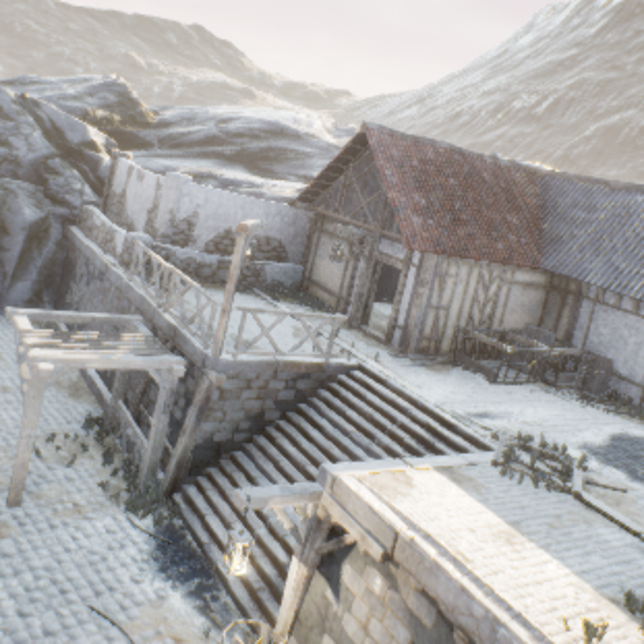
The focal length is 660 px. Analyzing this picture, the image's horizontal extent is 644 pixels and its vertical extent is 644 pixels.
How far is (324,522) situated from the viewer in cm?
1096

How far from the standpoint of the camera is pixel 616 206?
2049cm

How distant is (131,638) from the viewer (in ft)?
36.9

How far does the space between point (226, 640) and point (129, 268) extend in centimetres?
1148

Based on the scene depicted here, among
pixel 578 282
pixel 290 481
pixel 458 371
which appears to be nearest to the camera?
pixel 290 481

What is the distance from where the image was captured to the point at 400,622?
32.0ft

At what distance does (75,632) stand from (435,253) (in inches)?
458

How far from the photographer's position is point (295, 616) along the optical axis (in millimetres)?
11242

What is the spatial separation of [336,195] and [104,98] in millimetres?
18776

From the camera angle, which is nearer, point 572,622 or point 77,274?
point 572,622

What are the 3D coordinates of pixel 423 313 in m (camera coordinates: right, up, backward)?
(2.70, 0.36, -18.37)

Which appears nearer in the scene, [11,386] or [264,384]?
[264,384]

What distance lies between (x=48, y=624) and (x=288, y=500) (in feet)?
14.1

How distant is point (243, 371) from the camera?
15.0 m

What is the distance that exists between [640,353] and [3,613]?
1614 centimetres

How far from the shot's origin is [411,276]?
60.6 feet

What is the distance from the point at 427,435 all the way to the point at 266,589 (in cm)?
428

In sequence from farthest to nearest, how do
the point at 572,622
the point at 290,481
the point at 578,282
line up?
the point at 578,282, the point at 290,481, the point at 572,622

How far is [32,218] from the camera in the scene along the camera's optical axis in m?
24.3

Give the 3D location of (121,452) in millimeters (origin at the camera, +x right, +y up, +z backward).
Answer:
(-4856, -2987, -16472)

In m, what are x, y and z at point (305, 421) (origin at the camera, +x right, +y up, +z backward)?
(-0.42, -2.15, -15.96)

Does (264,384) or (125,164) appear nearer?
(264,384)

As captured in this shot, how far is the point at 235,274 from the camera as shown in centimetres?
1413
